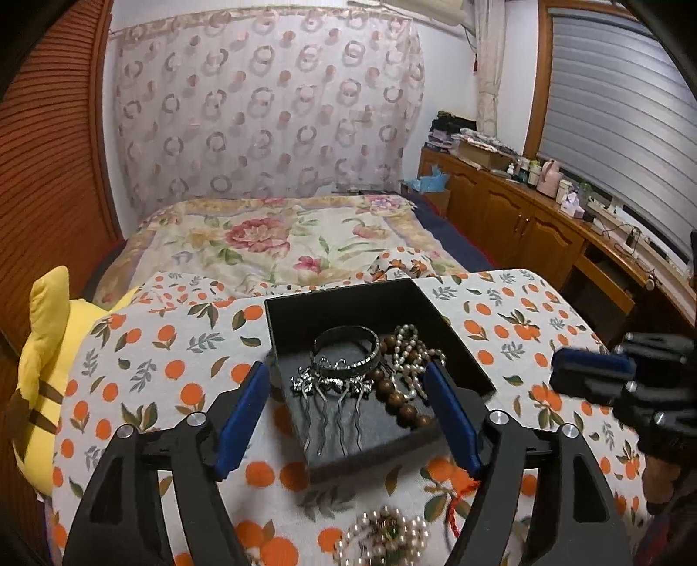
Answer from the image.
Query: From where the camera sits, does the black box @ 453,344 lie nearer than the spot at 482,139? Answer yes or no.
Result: Yes
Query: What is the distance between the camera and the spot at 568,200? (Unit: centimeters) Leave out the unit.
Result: 100.6
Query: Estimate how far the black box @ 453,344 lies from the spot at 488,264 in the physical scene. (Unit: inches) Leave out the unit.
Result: 35.4
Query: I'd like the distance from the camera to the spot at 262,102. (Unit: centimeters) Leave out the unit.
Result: 139.6
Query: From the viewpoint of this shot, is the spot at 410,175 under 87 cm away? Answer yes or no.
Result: No
